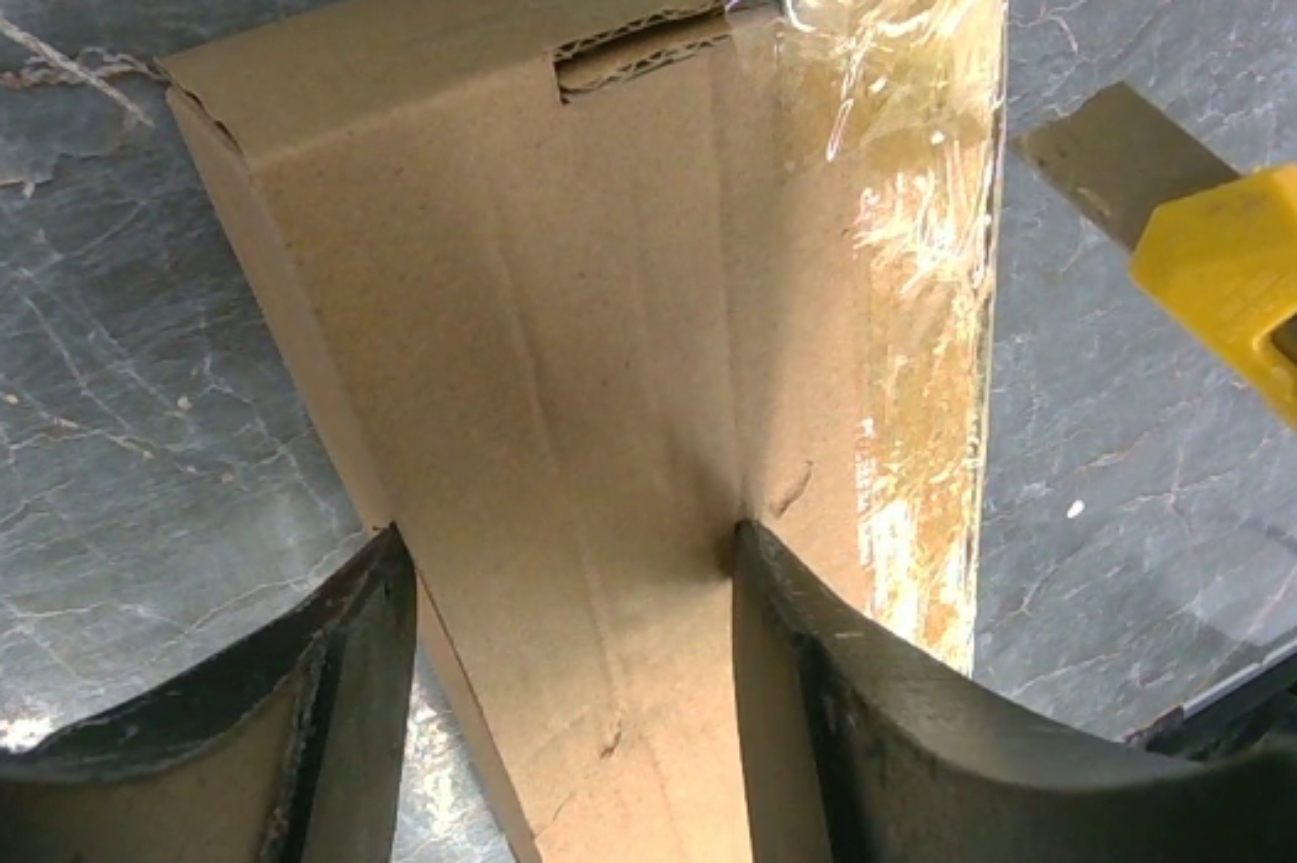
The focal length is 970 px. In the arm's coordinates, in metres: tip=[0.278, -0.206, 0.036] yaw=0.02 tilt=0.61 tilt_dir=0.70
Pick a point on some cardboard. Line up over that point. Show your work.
Cardboard: pixel (612, 267)
Spot straight below the gripper: (572, 555)
Offset right in the image ≈ -0.005 m (measured in the arm's xy plane; from this camera angle, the point appears right of the landing spot)
Offset up in the image ≈ 0.052 m
Image right, in the arm's axes = (cos(yaw), sin(yaw)) = (cos(0.02), sin(0.02)) = (1.000, 0.020)
Image up, in the arm's axes = (-sin(yaw), cos(yaw)) = (-0.020, 1.000)
Move = offset right × image right + offset up × image up = -0.005 × (1.000, 0.020) + 0.052 × (-0.020, 1.000) = (-0.006, 0.052) m
New position = tip + move = (0.278, -0.206) + (-0.006, 0.052) = (0.272, -0.154) m
Distance to move = √((-0.006)² + 0.052²) = 0.052 m
Lined up already (within 0.02 m)? 0.052 ≥ 0.02, so no
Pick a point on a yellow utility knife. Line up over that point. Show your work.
Yellow utility knife: pixel (1248, 260)
Spot straight below the gripper: (572, 555)
Offset right in the image ≈ 0.053 m
Offset up in the image ≈ 0.055 m
Image right, in the arm's axes = (cos(yaw), sin(yaw)) = (cos(0.02), sin(0.02)) = (1.000, 0.020)
Image up, in the arm's axes = (-sin(yaw), cos(yaw)) = (-0.020, 1.000)
Move = offset right × image right + offset up × image up = 0.053 × (1.000, 0.020) + 0.055 × (-0.020, 1.000) = (0.052, 0.056) m
New position = tip + move = (0.278, -0.206) + (0.052, 0.056) = (0.330, -0.150) m
Distance to move = √(0.052² + 0.056²) = 0.076 m
Lined up already (within 0.02 m)? 0.076 ≥ 0.02, so no
